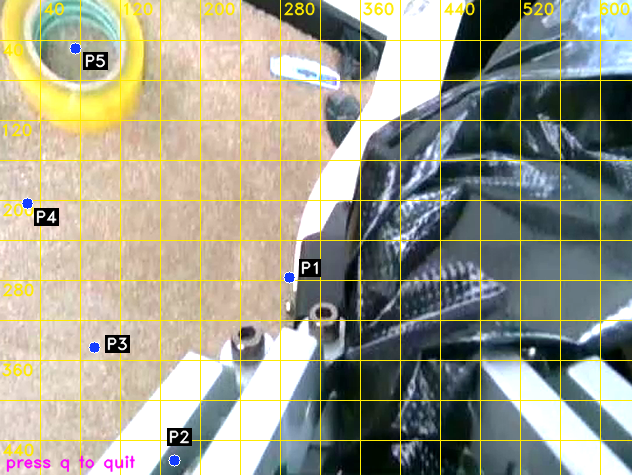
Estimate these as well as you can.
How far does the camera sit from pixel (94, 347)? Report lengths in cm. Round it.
38 cm
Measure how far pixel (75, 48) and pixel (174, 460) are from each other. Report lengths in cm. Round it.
46 cm
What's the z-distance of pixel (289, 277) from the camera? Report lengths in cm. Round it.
48 cm
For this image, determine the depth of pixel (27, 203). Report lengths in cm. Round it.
38 cm
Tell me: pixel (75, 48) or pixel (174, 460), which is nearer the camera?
pixel (174, 460)
